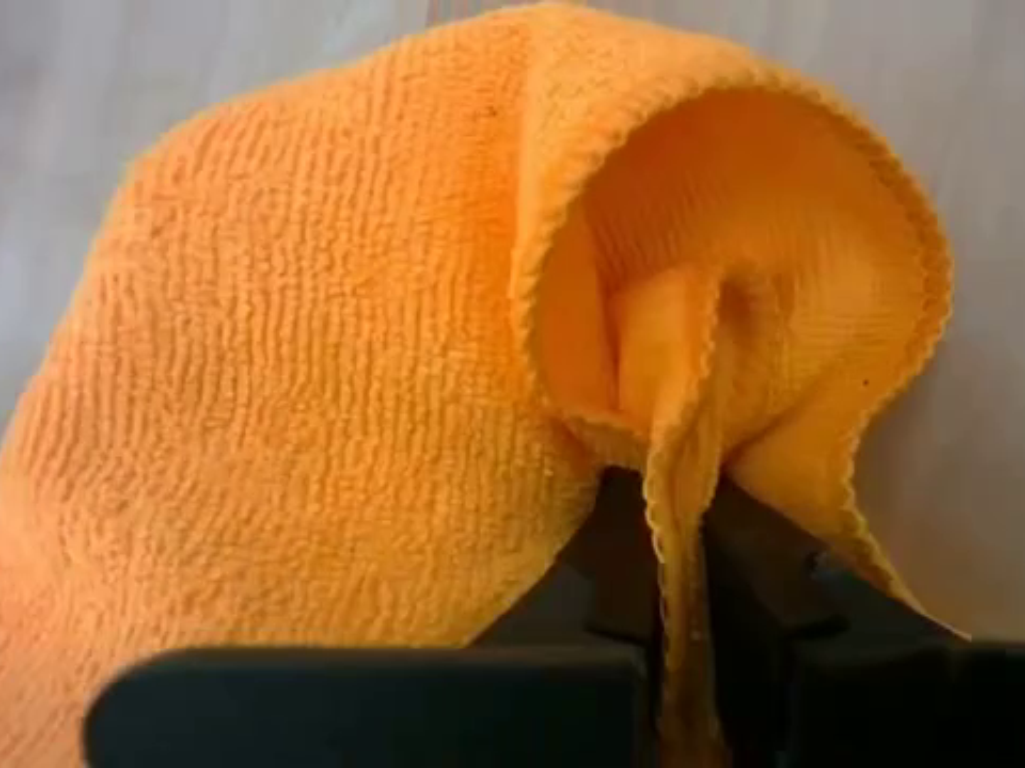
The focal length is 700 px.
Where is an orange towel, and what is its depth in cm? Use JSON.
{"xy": [541, 252], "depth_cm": 9.1}
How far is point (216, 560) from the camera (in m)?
0.097
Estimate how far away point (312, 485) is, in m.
0.098
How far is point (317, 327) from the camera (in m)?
0.098
